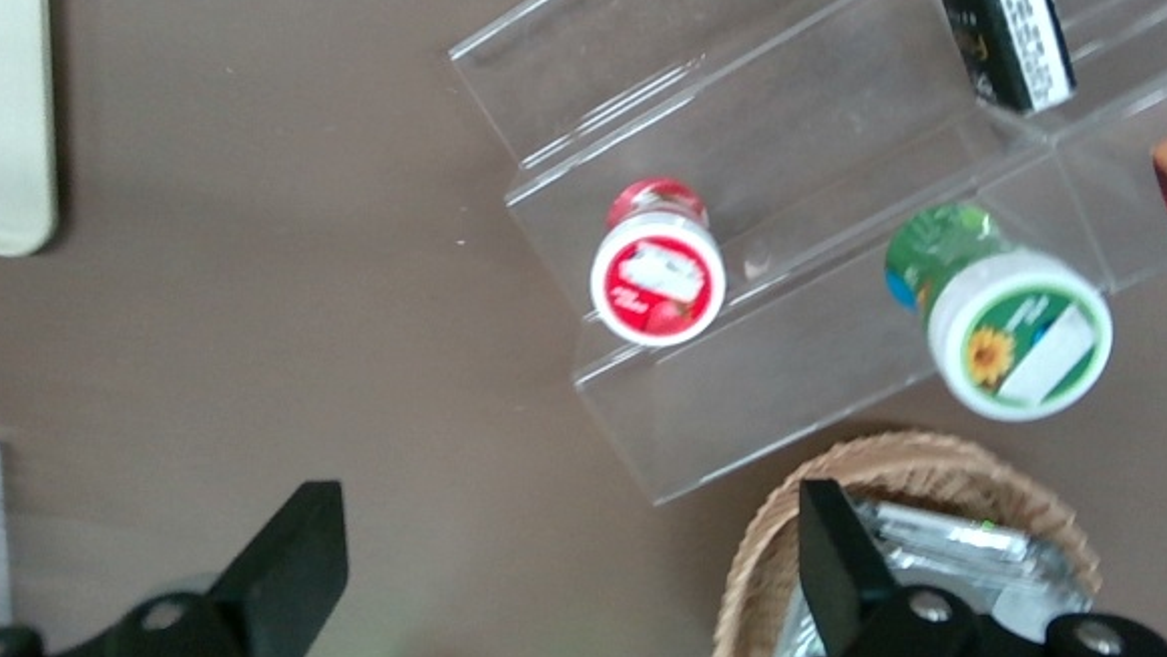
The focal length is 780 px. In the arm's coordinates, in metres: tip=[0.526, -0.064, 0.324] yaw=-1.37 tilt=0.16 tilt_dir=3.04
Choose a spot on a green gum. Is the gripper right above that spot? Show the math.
Green gum: at (1017, 334)
Where the gripper would land: (620, 238)
Error right in the image: about 0.134 m
Error up in the image: about -0.015 m
Image right, in the arm's axes = (cos(yaw), sin(yaw)) = (cos(-1.37), sin(-1.37)) = (0.199, -0.980)
Image up, in the arm's axes = (-sin(yaw), cos(yaw)) = (0.980, 0.199)
Move = error right * image right + error up * image up = 0.134 * (0.199, -0.980) + (-0.015) * (0.980, 0.199) = (0.012, -0.134) m
New position = tip + move = (0.526, -0.064) + (0.012, -0.134) = (0.538, -0.198) m
Distance to move = sqrt(0.012^2 + (-0.134)^2) = 0.135 m
Lined up (within 0.02 m)? 0.135 >= 0.02, so no
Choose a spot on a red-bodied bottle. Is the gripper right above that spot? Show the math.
Red-bodied bottle: at (657, 286)
Where the gripper would land: (620, 238)
Error right in the image: about 0.015 m
Error up in the image: about -0.020 m
Image right, in the arm's axes = (cos(yaw), sin(yaw)) = (cos(-1.37), sin(-1.37)) = (0.199, -0.980)
Image up, in the arm's axes = (-sin(yaw), cos(yaw)) = (0.980, 0.199)
Move = error right * image right + error up * image up = 0.015 * (0.199, -0.980) + (-0.020) * (0.980, 0.199) = (-0.017, -0.019) m
New position = tip + move = (0.526, -0.064) + (-0.017, -0.019) = (0.509, -0.083) m
Distance to move = sqrt((-0.017)^2 + (-0.019)^2) = 0.025 m
Lined up (within 0.02 m)? 0.025 >= 0.02, so no
